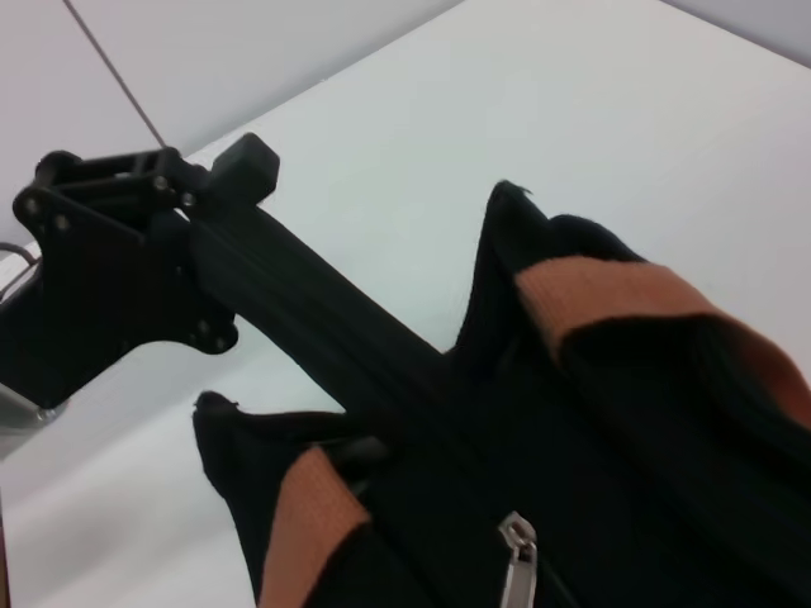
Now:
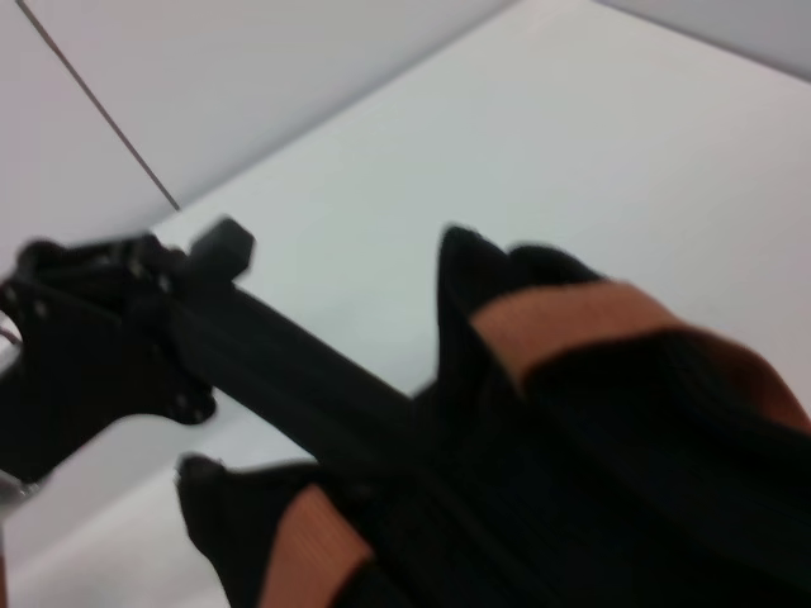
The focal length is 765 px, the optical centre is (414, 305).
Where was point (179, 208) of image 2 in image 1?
hidden
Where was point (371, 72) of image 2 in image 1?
[374, 36]
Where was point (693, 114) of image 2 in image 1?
[696, 98]
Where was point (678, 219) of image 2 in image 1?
[677, 201]
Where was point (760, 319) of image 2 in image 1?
[753, 303]
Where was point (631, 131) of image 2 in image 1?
[634, 111]
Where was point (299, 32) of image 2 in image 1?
out of view
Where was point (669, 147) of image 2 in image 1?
[671, 129]
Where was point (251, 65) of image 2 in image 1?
[253, 21]
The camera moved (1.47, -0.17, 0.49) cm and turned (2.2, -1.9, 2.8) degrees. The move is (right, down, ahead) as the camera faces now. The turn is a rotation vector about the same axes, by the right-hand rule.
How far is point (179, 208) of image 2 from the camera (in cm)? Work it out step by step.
Match in image 1: hidden, so can't triangulate
Depth by eye ≈ 70.4 cm
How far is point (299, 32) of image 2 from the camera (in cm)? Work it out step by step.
Match in image 1: out of view, so can't triangulate
Depth by eye ≈ 66.5 cm
